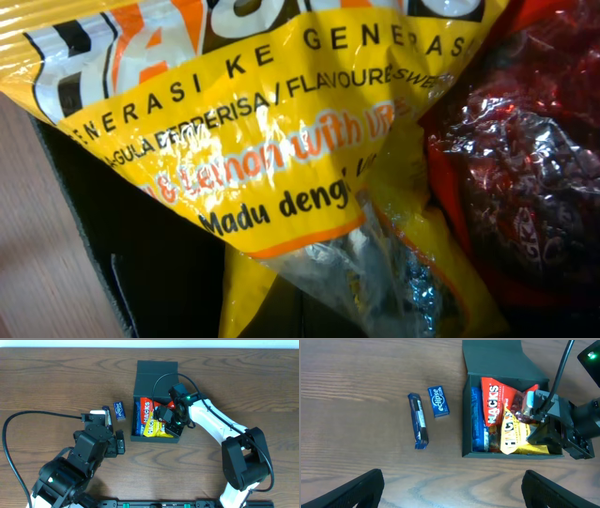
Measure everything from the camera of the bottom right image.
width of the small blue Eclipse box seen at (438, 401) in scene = 3.7 cm
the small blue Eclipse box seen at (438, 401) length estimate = 8.0 cm
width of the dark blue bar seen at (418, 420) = 3.0 cm
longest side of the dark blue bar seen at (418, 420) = 13.9 cm
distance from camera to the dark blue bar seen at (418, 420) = 35.0 cm
